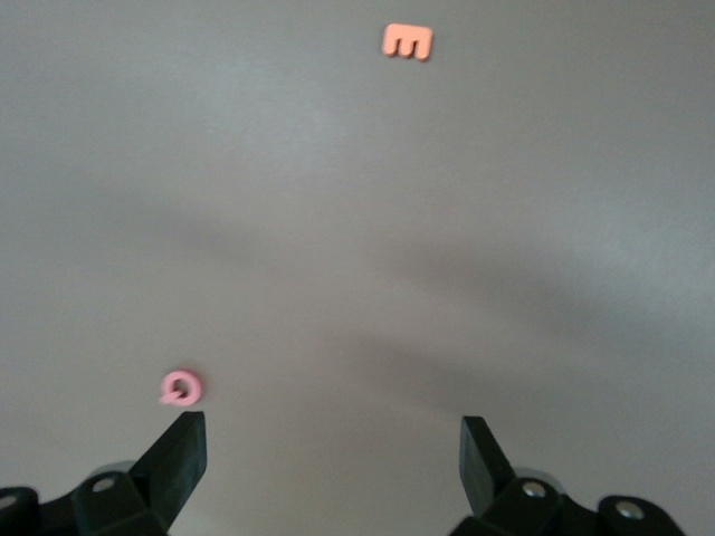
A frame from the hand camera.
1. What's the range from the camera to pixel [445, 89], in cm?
~31.3 cm
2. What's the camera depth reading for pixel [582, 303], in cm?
~33.4 cm
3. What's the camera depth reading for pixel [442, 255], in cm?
~33.6 cm
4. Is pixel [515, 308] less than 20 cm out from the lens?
no
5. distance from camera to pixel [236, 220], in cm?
~34.4 cm
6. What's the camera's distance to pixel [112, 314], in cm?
~36.9 cm
